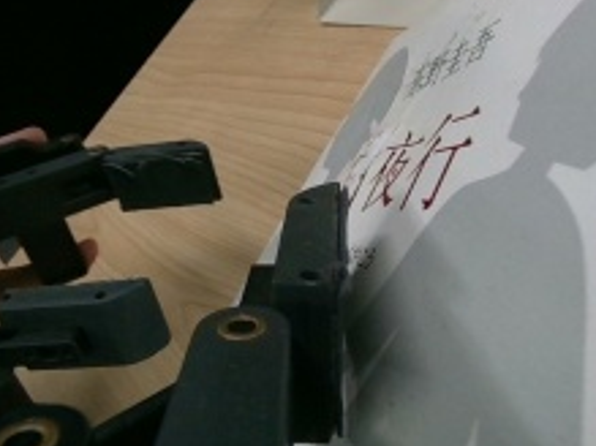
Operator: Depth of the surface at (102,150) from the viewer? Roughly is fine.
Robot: 23 centimetres
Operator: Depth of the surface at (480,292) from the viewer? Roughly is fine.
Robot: 8 centimetres
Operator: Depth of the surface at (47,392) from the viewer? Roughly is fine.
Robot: 32 centimetres
